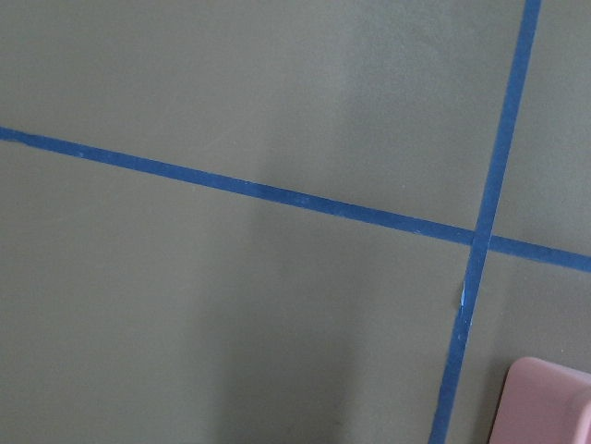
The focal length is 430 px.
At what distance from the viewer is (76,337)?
0.306 metres

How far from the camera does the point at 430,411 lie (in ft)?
0.896

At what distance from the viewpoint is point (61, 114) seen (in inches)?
12.54

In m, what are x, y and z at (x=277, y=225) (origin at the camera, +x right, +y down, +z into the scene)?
(-0.013, 0.003, 0.293)

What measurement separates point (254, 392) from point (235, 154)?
164 mm

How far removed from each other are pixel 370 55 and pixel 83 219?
0.772ft

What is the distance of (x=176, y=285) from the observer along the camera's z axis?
11.79 inches

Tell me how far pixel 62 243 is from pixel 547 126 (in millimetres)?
344

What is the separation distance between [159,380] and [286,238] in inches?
5.23

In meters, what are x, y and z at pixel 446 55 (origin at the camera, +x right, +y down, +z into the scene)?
(0.100, -0.111, 0.285)

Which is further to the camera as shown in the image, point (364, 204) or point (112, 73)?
point (112, 73)

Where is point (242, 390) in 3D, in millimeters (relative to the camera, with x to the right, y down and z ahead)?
(-37, 115, 289)

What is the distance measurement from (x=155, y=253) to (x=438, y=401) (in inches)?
8.42

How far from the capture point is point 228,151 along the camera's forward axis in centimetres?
30.1

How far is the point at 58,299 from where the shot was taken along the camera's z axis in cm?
31.0

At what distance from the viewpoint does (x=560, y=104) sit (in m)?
0.274

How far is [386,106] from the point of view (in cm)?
28.8

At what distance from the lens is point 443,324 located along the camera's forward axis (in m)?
0.275

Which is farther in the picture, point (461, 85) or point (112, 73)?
point (112, 73)

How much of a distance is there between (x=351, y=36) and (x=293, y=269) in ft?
0.541
